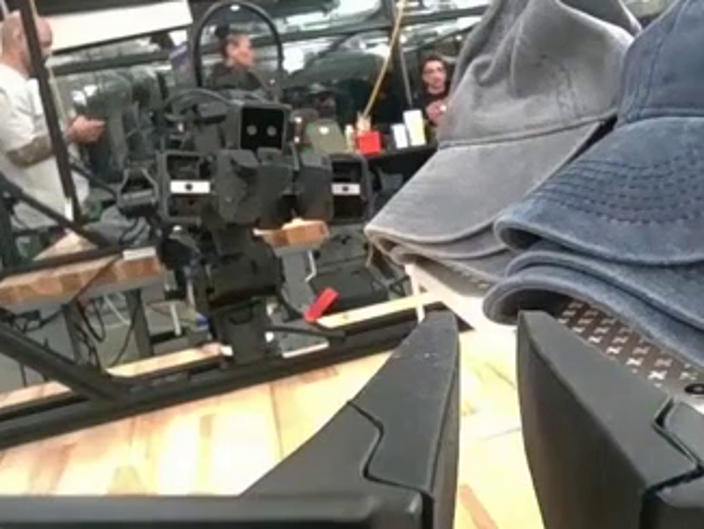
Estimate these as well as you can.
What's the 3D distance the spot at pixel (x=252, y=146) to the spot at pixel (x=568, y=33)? 0.332 m
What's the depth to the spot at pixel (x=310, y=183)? 0.608 m
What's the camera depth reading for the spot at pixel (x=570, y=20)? 0.380 m
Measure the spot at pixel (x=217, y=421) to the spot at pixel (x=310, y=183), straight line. 0.259 m
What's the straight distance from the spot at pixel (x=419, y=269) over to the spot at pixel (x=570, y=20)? 0.173 m
